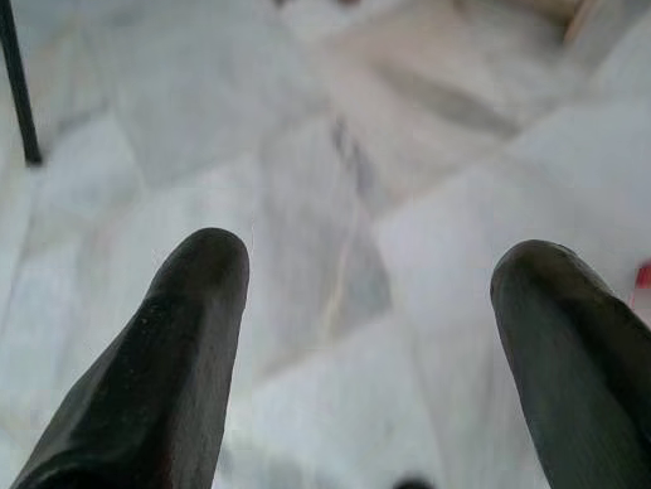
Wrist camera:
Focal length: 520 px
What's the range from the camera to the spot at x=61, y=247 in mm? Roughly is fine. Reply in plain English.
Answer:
Along the camera's viewing axis, the spot at x=61, y=247 is 781 mm out.
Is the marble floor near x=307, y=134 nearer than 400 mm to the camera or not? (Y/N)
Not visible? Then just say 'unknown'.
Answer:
N
